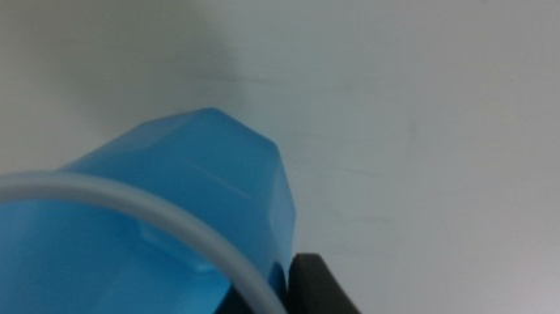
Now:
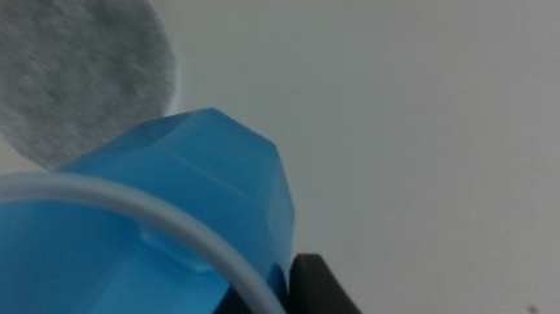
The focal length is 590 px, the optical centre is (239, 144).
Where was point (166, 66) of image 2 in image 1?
out of view
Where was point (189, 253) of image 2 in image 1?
moved
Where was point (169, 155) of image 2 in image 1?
moved
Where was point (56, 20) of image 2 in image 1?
out of view
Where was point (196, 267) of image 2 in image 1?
moved
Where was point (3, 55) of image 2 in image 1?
out of view
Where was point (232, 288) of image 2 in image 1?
on the gripper
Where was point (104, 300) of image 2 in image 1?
moved
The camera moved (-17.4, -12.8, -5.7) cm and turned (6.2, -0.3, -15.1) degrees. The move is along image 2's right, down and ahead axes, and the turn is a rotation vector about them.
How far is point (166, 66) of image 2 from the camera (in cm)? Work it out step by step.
In image 1: out of view, so can't triangulate
Depth ≈ 23.9 cm
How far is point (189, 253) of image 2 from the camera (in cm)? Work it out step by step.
In image 1: it moved, so can't triangulate
Depth ≈ 17.4 cm
